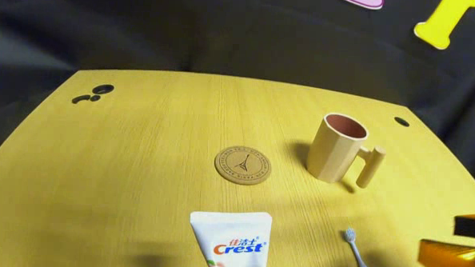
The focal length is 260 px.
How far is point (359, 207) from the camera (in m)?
0.400
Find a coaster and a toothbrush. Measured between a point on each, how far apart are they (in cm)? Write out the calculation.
Coaster: at (243, 164), depth ≈ 42.3 cm
Toothbrush: at (350, 233), depth ≈ 34.2 cm
Gap across the image ≈ 19.6 cm
Depth gap = 42.3 − 34.2 = 8.1 cm
Distance = √(gap across the image² + depth gap²) = √(19.6² + 8.1²) = 21.2 cm
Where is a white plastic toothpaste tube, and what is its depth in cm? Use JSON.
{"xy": [233, 233], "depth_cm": 11.4}
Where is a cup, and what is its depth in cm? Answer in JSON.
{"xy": [336, 148], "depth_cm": 37.8}
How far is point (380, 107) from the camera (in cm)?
73.3
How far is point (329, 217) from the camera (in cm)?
37.0
